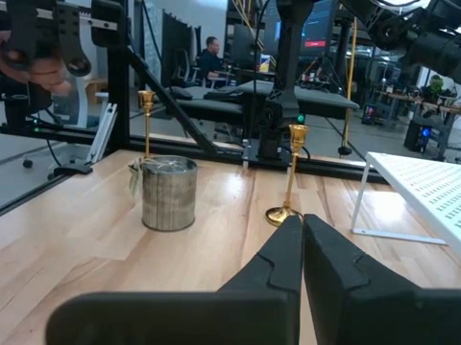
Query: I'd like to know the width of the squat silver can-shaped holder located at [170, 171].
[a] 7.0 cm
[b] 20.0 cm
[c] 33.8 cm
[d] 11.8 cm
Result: [a]
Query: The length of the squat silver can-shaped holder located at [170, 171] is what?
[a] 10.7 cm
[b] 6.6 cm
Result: [a]
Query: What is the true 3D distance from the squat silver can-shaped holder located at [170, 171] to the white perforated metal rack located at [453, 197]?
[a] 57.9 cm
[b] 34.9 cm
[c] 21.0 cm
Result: [b]
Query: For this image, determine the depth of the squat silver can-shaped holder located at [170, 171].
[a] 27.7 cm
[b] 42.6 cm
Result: [b]
